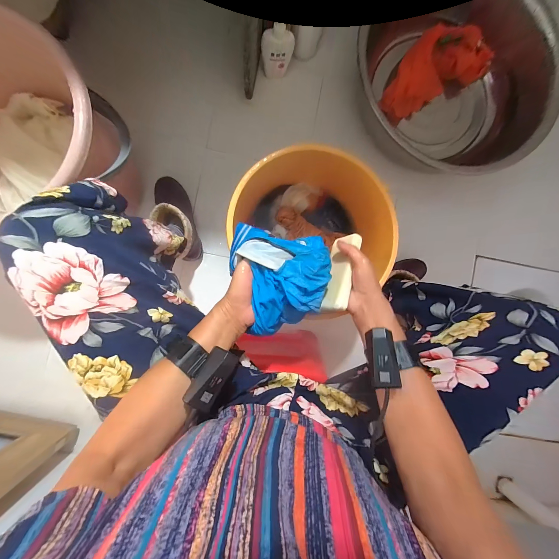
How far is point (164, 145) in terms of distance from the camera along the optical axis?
68.3 cm

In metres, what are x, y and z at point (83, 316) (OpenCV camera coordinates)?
(-0.215, 0.041, 0.281)

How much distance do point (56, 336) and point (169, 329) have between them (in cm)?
12.0

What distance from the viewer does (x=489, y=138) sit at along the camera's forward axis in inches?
31.14

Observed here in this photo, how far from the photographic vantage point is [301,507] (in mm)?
212

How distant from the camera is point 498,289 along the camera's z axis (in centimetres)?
130.8

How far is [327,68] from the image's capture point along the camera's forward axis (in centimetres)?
77.3

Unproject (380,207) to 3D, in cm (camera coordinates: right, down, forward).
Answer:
(19.7, -14.1, 49.9)

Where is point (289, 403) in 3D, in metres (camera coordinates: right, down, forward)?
(0.015, 0.182, 0.376)

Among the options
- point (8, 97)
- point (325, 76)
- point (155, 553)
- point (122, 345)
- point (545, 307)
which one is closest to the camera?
point (155, 553)

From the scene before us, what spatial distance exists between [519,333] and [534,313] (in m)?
0.04

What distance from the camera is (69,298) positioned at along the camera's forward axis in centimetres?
27.5

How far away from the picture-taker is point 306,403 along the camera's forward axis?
389 mm

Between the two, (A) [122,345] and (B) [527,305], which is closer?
(A) [122,345]

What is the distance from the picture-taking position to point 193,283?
0.74 metres

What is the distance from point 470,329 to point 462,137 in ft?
2.43

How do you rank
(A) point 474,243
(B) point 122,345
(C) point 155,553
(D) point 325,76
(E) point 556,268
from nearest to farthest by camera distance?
(C) point 155,553 → (B) point 122,345 → (D) point 325,76 → (A) point 474,243 → (E) point 556,268

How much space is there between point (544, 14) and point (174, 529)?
1337 millimetres

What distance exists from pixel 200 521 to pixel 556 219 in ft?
5.09

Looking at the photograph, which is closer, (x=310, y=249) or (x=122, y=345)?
(x=122, y=345)

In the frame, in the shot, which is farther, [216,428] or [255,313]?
[255,313]

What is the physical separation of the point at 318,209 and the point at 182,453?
0.54 metres

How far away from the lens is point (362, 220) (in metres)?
0.55
